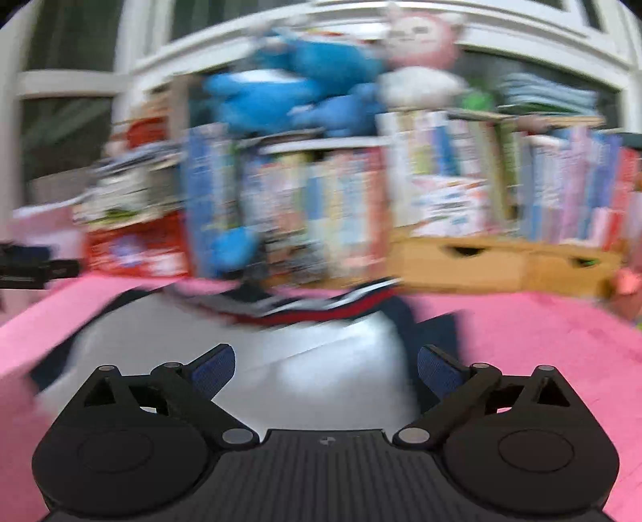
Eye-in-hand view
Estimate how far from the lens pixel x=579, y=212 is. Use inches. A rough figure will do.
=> About 13 in from the camera.
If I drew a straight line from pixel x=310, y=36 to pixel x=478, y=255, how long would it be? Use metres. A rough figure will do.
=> 0.44 m
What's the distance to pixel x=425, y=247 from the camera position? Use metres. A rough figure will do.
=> Roughly 0.42 m from the viewpoint.
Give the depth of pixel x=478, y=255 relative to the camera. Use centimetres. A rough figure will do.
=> I'd estimate 40 cm.
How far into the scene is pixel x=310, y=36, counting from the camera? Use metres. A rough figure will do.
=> Somewhere near 0.37 m.
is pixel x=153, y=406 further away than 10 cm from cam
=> no
